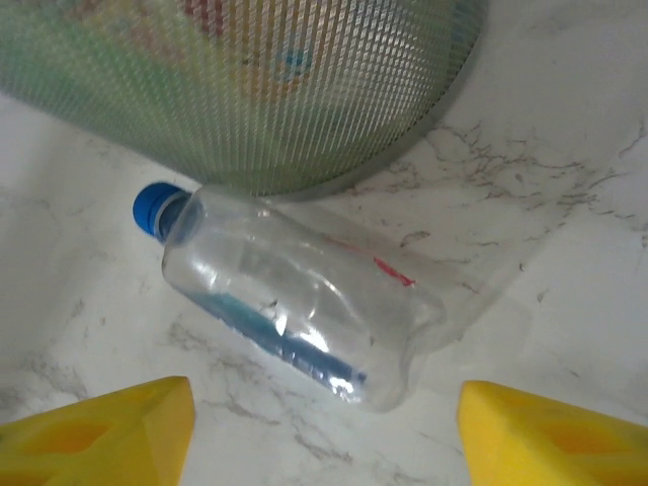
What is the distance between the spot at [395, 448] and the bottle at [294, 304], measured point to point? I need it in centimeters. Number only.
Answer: 8.1
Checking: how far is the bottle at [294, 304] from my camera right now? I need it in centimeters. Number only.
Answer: 15.5
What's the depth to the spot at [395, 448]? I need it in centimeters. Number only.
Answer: 17.4
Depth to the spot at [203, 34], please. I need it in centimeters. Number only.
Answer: 9.7
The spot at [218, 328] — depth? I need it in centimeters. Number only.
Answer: 22.1
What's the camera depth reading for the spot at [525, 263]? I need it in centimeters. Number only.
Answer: 17.1
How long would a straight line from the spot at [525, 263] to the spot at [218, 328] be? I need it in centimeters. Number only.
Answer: 15.9
